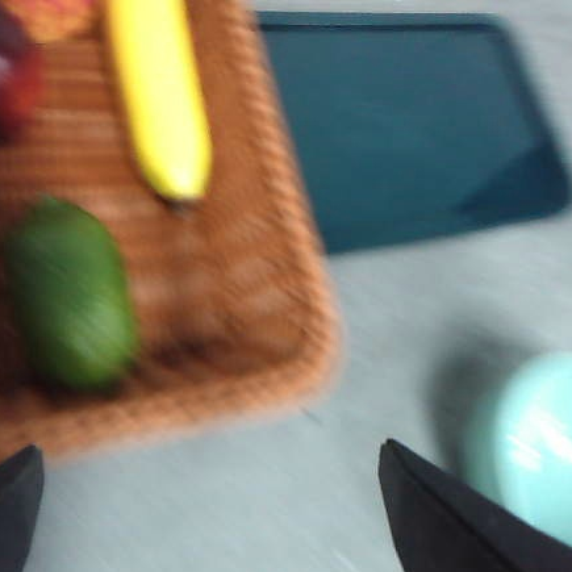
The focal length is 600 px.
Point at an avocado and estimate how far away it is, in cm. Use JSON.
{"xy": [70, 293], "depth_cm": 23.8}
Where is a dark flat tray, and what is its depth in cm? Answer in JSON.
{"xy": [401, 125], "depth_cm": 39.8}
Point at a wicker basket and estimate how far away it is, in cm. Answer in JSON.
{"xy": [296, 330], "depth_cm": 27.9}
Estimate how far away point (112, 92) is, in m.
0.329
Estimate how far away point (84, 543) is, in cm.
27.4
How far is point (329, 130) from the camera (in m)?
0.378
